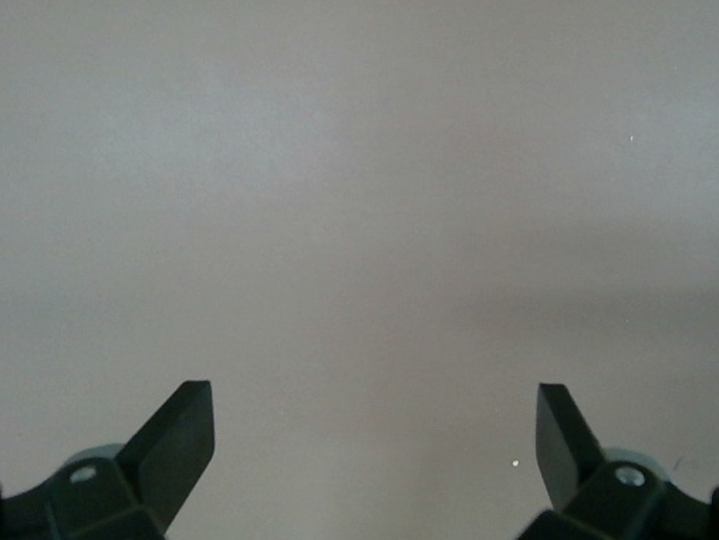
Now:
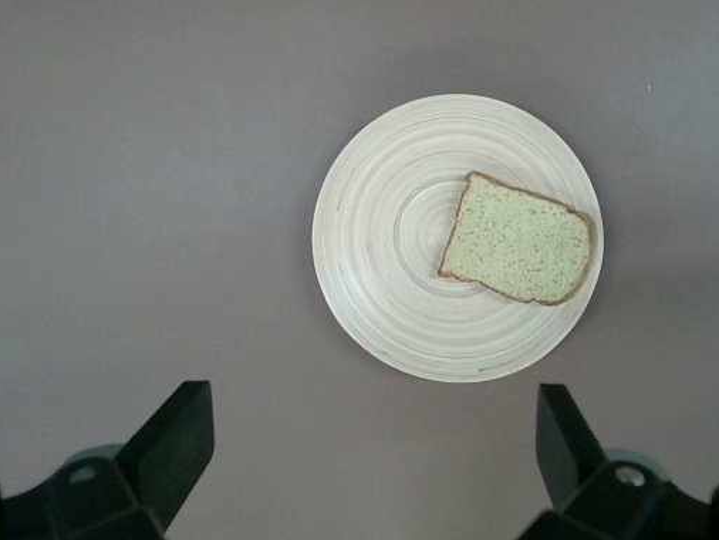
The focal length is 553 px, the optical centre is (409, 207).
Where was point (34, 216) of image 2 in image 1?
[0, 166]
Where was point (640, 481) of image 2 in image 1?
on the gripper
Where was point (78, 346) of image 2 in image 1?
[28, 304]
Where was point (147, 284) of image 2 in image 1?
[108, 253]
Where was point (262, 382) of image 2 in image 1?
[211, 367]
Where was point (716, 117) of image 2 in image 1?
[689, 176]
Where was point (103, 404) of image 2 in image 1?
[44, 366]
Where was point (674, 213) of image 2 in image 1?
[635, 262]
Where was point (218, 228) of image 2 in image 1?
[189, 207]
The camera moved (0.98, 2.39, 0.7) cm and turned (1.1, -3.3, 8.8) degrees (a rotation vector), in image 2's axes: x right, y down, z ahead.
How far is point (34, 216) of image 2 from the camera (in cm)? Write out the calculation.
In image 1: (0, 166)
Lens distortion: small
Without the rotation = (0, 166) rotated by (-1.1, 3.3, -8.8) degrees = (47, 236)
Parallax in y = 236 − 216 = 20 px
Pixels from centre = 236 − 207 = 29 px
Depth = (focal length × move down − pixels from centre × move ahead) / parallax = (553 × 2.39 − 29 × 0.7) / 20 = (1321.67 − 20.3) / 20 = 1301.37 / 20 = 65.1 cm
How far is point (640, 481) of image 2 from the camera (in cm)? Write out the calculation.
In image 1: it moves with the camera, so can't triangulate
Depth ≈ 10.2 cm
